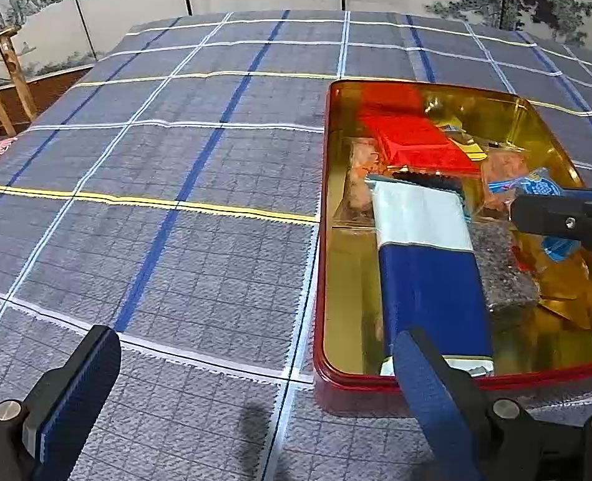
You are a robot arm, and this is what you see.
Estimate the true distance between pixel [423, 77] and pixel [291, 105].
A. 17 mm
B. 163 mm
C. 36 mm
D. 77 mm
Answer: B
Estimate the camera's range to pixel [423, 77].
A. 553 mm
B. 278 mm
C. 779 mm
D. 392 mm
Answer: D
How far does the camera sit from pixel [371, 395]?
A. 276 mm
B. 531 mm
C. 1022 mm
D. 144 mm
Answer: D
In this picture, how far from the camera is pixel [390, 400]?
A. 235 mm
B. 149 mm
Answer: B
